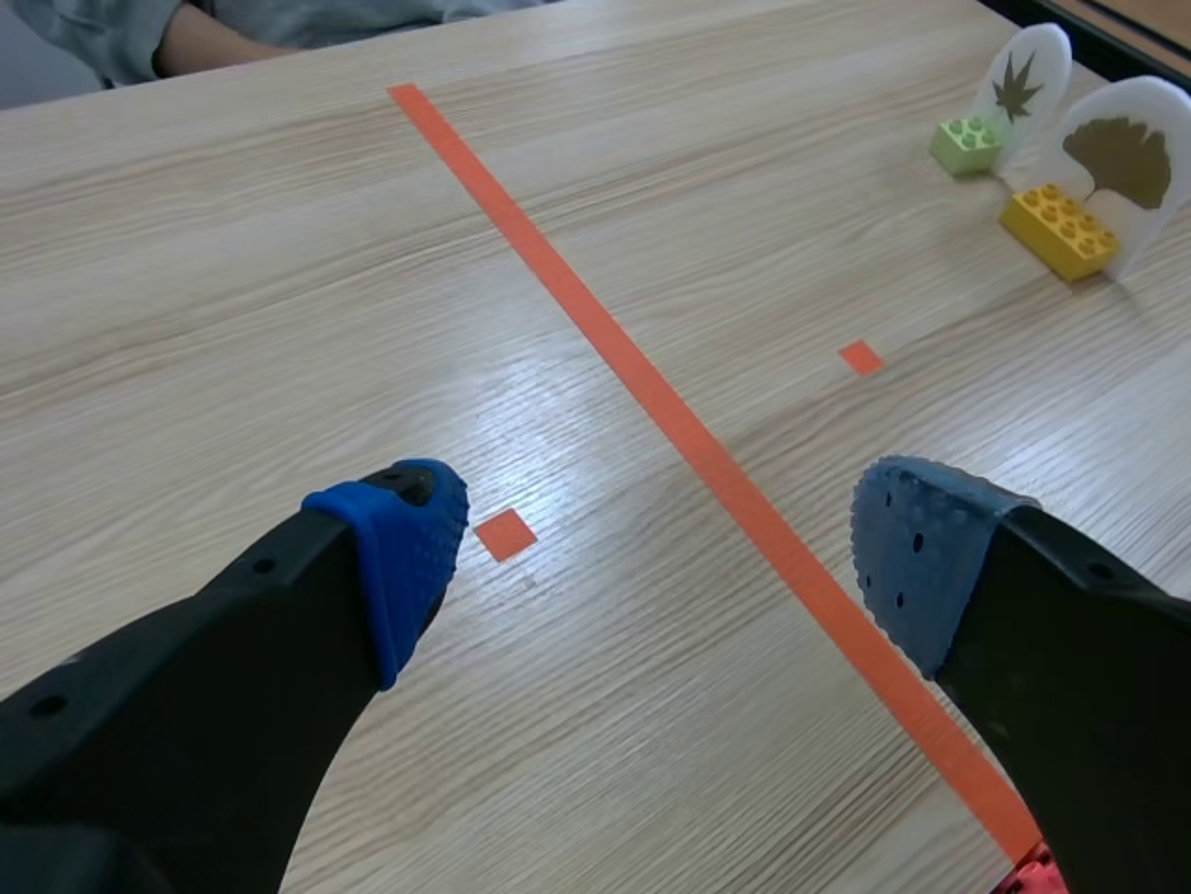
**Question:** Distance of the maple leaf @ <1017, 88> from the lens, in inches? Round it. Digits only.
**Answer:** 17

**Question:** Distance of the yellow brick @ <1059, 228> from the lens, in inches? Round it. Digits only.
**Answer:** 17

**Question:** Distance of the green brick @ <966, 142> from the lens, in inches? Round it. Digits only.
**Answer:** 18

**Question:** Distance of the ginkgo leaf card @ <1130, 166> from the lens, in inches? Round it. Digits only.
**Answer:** 16

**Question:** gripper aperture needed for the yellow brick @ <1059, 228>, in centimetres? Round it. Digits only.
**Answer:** 4

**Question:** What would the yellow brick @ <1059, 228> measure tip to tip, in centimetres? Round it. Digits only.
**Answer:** 7

